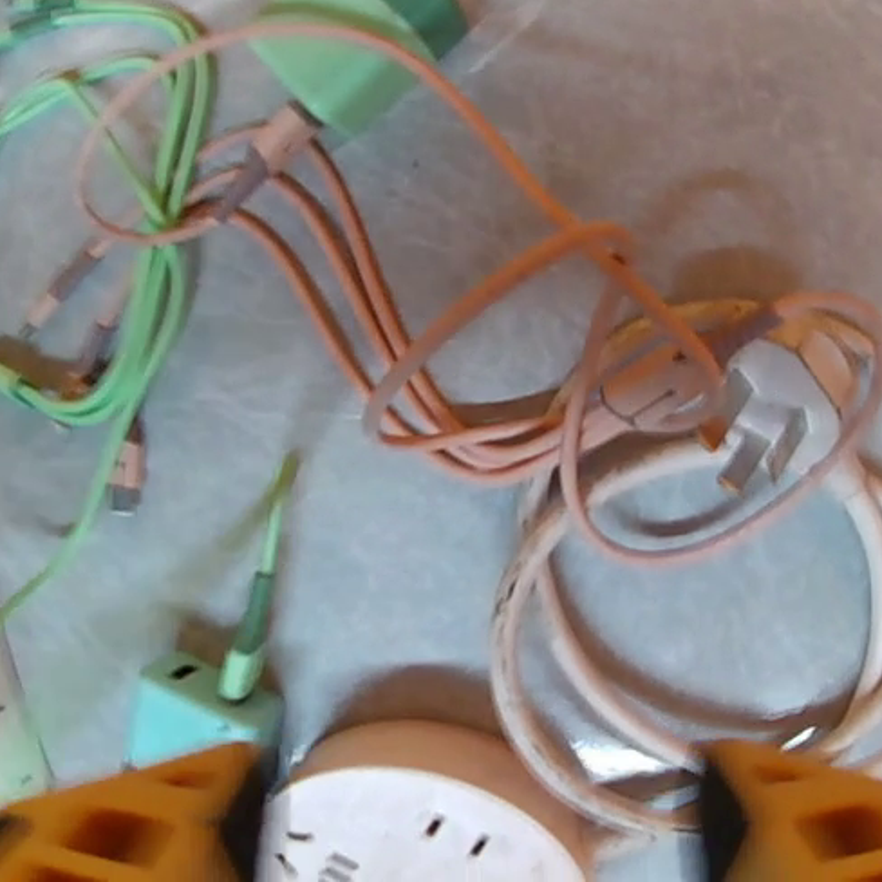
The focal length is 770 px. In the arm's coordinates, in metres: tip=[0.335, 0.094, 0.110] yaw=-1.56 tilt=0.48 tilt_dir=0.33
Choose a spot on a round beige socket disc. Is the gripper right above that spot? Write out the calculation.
Round beige socket disc: pixel (411, 794)
Spot straight below the gripper: (552, 565)
Offset right in the picture ≈ -0.033 m
Offset up in the picture ≈ -0.058 m
Picture right, in the arm's axes = (cos(yaw), sin(yaw)) = (cos(-1.56), sin(-1.56)) = (0.011, -1.000)
Picture up, in the arm's axes = (-sin(yaw), cos(yaw)) = (1.000, 0.011)
Move = offset right × picture right + offset up × picture up = -0.033 × (0.011, -1.000) + (-0.058) × (1.000, 0.011) = (-0.058, 0.032) m
Goal = tip + move = (0.335, 0.094) + (-0.058, 0.032) = (0.277, 0.126) m
Length of the move = √((-0.058)² + 0.032²) = 0.066 m
Lined up (within 0.02 m)? 0.066 ≥ 0.02, so no
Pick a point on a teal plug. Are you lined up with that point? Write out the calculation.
Teal plug: pixel (199, 707)
Spot straight below the gripper: (552, 565)
Offset right in the picture ≈ -0.092 m
Offset up in the picture ≈ -0.042 m
Picture right, in the arm's axes = (cos(yaw), sin(yaw)) = (cos(-1.56), sin(-1.56)) = (0.011, -1.000)
Picture up, in the arm's axes = (-sin(yaw), cos(yaw)) = (1.000, 0.011)
Move = offset right × picture right + offset up × picture up = -0.092 × (0.011, -1.000) + (-0.042) × (1.000, 0.011) = (-0.043, 0.092) m
Goal = tip + move = (0.335, 0.094) + (-0.043, 0.092) = (0.292, 0.186) m
Length of the move = √((-0.043)² + 0.092²) = 0.102 m
Lined up (within 0.02 m)? 0.102 ≥ 0.02, so no
